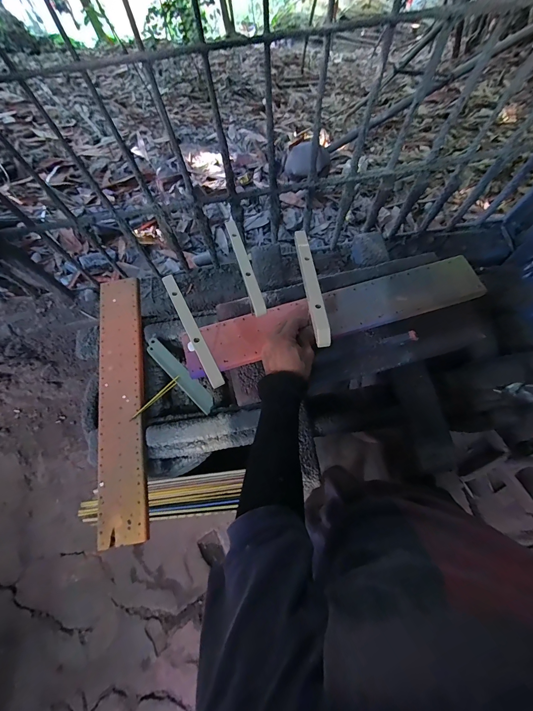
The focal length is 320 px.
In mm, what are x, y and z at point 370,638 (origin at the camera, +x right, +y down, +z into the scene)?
(63, 171, 194)

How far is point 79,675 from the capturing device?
3.931 ft

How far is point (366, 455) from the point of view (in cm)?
141.1

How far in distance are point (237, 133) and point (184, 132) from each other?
1.303 ft

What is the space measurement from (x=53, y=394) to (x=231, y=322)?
1382 mm

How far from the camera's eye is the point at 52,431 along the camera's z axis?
5.013 feet

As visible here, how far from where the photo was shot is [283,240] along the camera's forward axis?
177.7cm

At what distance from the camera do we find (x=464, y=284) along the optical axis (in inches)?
22.95

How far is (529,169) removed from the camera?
37.82 inches

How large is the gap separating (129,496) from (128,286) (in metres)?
0.451

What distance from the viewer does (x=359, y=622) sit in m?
0.210

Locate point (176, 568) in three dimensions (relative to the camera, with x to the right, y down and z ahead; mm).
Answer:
(-364, 864, 1299)

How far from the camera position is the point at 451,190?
92.2 cm

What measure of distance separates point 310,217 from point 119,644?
85.89 inches

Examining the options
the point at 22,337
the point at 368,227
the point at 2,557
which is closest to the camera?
the point at 368,227

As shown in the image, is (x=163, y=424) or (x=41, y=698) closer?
(x=163, y=424)

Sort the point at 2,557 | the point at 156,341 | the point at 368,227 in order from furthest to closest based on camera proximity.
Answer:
1. the point at 2,557
2. the point at 368,227
3. the point at 156,341

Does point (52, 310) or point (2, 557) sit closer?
point (52, 310)

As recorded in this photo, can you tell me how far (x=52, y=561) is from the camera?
1.347 metres

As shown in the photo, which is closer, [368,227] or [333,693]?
[333,693]

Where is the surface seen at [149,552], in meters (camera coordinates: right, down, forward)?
(-0.484, 0.814, 1.319)

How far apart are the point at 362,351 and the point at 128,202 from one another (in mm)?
1938

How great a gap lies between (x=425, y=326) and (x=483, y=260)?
825mm
